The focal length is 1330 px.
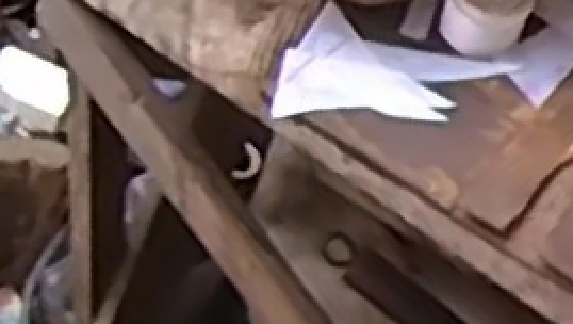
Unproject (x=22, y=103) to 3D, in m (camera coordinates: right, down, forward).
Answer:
(-0.249, -0.055, 1.252)

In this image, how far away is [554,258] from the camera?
51.8 centimetres

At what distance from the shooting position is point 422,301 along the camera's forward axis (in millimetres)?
968

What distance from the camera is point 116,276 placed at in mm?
1064

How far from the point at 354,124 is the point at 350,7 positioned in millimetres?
65

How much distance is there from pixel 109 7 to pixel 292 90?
19.7cm

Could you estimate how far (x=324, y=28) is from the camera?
0.577 meters

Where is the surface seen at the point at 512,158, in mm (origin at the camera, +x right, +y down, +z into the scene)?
(91, -1, 538)

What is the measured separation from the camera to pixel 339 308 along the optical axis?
1.045 meters

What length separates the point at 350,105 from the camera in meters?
0.556

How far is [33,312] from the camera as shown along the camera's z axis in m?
1.191

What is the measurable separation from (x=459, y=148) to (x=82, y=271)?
544 mm

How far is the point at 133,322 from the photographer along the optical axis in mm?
1291

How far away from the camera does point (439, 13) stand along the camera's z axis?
584 millimetres

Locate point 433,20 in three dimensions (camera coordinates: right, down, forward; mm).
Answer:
(64, -62, 584)

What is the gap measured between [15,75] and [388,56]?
74.9 centimetres
